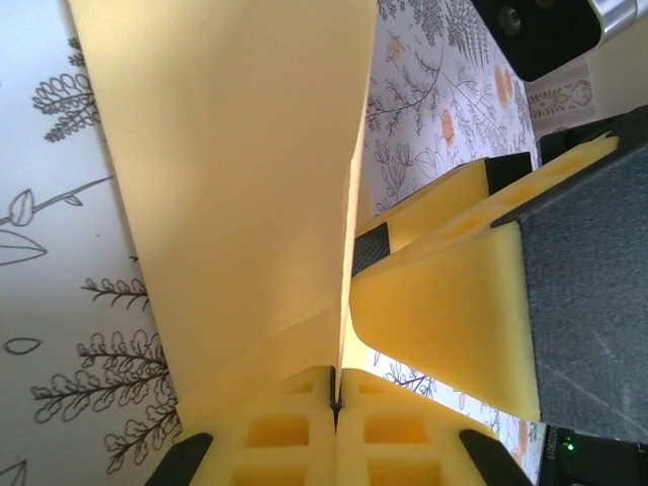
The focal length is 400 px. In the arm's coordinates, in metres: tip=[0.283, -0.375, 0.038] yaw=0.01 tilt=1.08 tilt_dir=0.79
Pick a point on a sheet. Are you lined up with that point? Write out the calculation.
Sheet: at (232, 182)
Going straight down, the gripper lands at: (335, 387)
Offset right in the image ≈ -0.016 m
Offset up in the image ≈ 0.051 m
Image right, in the arm's axes = (cos(yaw), sin(yaw)) = (cos(0.01), sin(0.01)) = (1.000, 0.010)
Image up, in the arm's axes = (-sin(yaw), cos(yaw)) = (-0.010, 1.000)
Move = offset right × image right + offset up × image up = -0.016 × (1.000, 0.010) + 0.051 × (-0.010, 1.000) = (-0.017, 0.051) m
Goal = tip + move = (0.283, -0.375) + (-0.017, 0.051) = (0.266, -0.324) m
Length of the move = √((-0.017)² + 0.051²) = 0.054 m
Lined up (within 0.02 m)? 0.054 ≥ 0.02, so no
